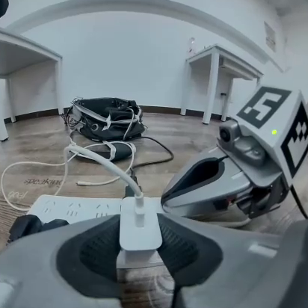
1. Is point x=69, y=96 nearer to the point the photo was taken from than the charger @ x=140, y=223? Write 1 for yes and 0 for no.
0
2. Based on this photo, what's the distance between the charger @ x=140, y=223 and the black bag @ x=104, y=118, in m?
About 0.412 m
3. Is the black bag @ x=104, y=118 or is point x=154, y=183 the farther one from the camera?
The black bag @ x=104, y=118
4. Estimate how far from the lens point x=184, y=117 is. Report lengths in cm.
About 131.8 cm
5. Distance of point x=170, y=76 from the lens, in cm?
About 133.7 cm
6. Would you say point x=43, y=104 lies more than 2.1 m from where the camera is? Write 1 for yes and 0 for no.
0
